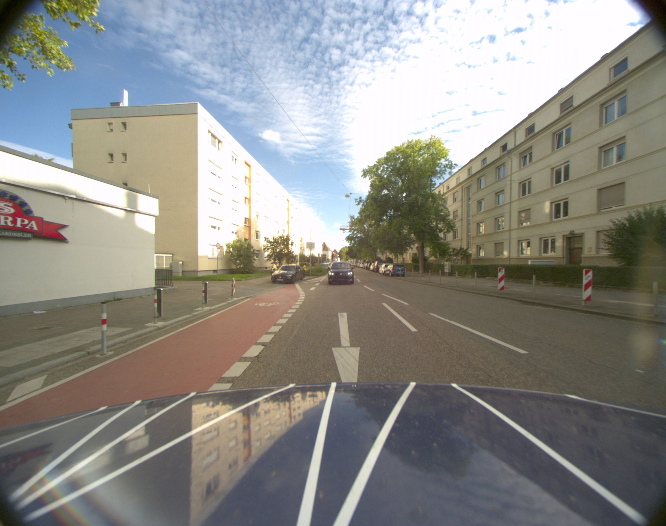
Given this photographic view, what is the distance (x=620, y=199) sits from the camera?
51.2 ft

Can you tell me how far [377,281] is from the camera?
66.4 ft

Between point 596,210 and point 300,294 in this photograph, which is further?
point 596,210

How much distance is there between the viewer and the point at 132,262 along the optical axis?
9.51 metres

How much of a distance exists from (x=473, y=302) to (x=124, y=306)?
535 inches

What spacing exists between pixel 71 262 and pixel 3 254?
1.43m

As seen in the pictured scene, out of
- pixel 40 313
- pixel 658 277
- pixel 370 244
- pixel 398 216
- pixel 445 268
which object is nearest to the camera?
pixel 40 313

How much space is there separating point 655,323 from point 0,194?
17.1 m

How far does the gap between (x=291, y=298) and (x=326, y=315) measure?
4.14 meters

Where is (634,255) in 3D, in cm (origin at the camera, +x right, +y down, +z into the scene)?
(1385, -47, 1079)

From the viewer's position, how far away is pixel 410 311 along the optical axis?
7.92 meters

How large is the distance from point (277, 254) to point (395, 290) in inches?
886

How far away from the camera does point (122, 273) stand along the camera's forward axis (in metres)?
9.10

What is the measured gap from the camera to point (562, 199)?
19.5 m

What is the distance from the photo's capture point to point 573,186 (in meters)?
18.5

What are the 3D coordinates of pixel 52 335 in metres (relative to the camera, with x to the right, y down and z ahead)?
(-6.44, 1.60, 5.35)

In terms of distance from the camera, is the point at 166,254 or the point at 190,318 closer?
the point at 190,318

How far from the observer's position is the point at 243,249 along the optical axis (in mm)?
24598

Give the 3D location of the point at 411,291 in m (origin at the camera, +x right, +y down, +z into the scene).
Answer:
(4.41, 1.47, 13.38)

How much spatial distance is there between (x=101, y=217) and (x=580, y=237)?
29.5 metres

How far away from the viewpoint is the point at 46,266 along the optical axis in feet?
22.6

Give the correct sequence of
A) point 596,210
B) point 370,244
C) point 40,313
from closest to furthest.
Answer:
point 40,313 → point 596,210 → point 370,244
